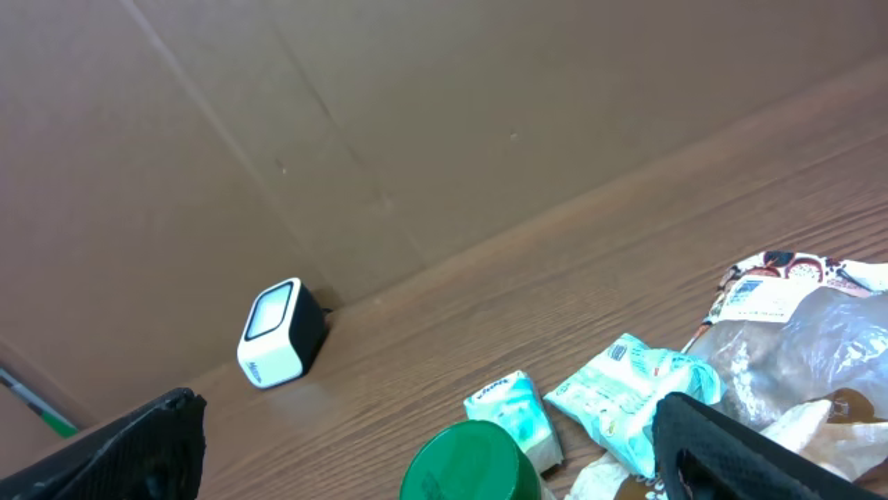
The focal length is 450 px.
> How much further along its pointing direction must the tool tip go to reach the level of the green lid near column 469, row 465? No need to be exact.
3 inches along the approach axis.
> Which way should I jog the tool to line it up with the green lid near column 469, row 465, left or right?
Right, I think.
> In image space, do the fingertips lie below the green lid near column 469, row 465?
No.
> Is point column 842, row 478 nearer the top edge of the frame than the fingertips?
No.
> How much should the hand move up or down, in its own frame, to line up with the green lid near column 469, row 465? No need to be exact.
Go 5 inches down.
